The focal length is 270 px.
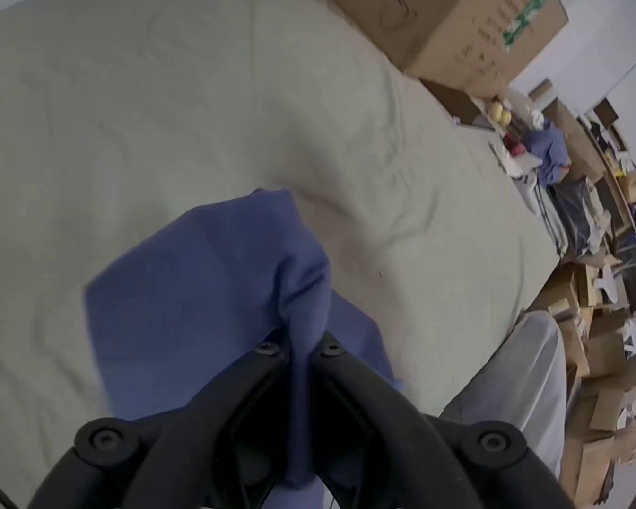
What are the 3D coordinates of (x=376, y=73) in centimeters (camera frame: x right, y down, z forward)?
(13.5, -38.8, 48.4)

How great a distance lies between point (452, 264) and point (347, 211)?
0.598 feet

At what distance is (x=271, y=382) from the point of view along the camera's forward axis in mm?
79

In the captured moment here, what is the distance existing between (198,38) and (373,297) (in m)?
0.50

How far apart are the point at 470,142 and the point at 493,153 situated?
10.2 cm

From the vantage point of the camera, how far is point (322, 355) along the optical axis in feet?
0.31

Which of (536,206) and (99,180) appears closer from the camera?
(99,180)

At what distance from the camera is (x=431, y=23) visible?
16.66 inches

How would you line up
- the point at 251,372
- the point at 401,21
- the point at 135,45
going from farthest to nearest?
the point at 401,21
the point at 135,45
the point at 251,372

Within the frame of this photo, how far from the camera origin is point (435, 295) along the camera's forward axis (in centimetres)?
33.3

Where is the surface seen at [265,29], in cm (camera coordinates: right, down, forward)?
(-10.2, -45.3, 40.4)

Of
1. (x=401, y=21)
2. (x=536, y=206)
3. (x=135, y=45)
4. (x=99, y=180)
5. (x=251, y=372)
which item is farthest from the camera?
(x=536, y=206)

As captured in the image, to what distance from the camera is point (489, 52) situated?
1.668 ft

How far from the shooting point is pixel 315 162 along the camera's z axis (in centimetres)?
32.5

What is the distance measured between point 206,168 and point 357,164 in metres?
0.20

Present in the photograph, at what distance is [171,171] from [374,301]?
262 mm

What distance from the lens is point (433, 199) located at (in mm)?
397

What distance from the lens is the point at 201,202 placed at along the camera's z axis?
250mm

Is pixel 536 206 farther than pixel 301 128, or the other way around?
pixel 536 206

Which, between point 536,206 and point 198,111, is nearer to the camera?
point 198,111

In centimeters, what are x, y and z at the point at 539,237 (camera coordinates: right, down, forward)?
(56.4, -2.1, 53.3)

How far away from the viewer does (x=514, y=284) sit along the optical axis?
0.42 m

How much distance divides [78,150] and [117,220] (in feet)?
0.37
